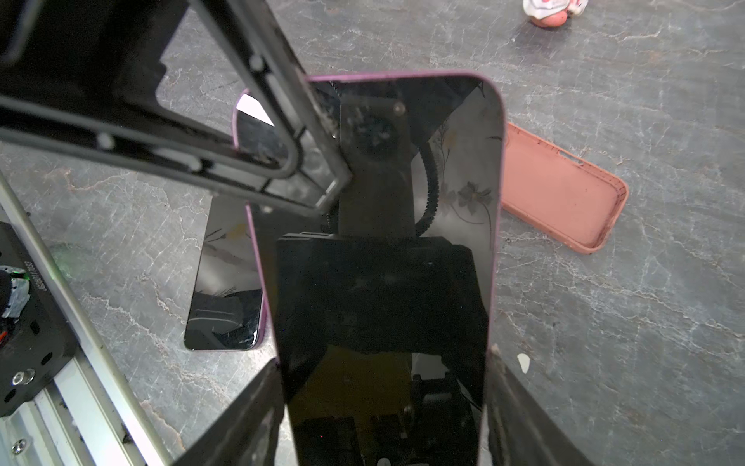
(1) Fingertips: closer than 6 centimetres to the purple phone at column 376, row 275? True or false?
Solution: True
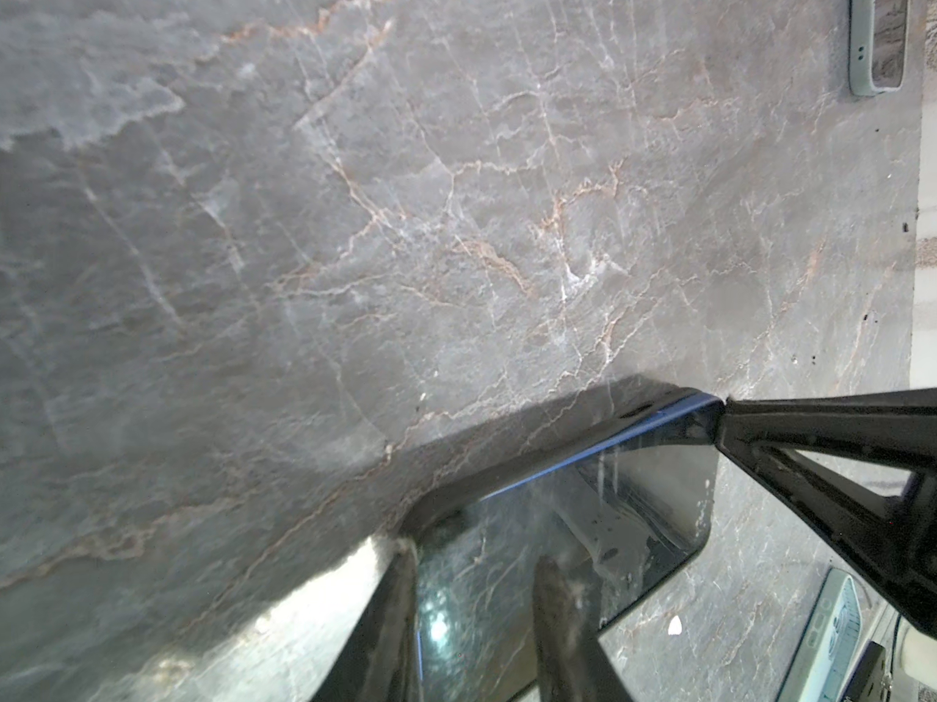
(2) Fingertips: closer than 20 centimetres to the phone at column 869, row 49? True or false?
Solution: False
